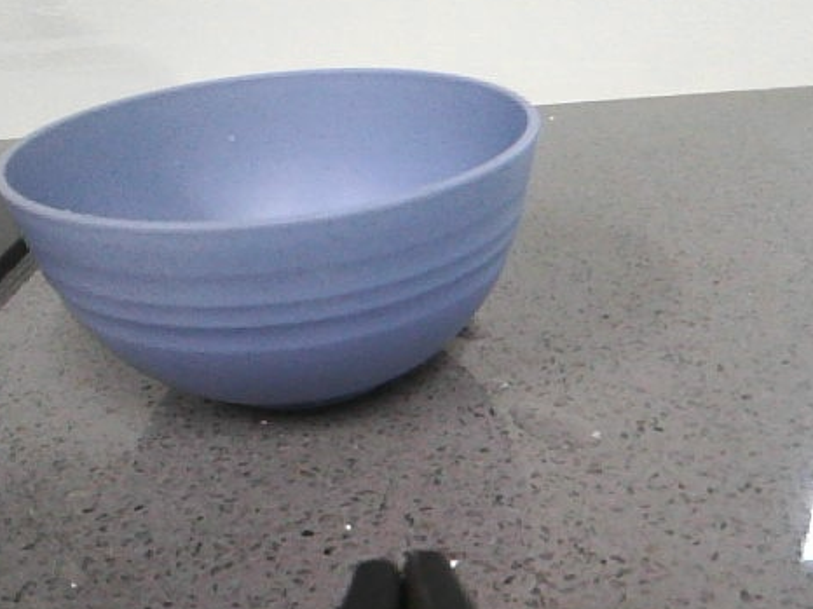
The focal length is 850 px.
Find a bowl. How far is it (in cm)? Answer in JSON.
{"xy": [269, 232], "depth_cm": 18.1}
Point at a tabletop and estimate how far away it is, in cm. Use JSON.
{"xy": [677, 426], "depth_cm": 23.5}
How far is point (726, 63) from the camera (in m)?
0.53
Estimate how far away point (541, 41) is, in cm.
52.1
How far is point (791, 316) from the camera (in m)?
0.28
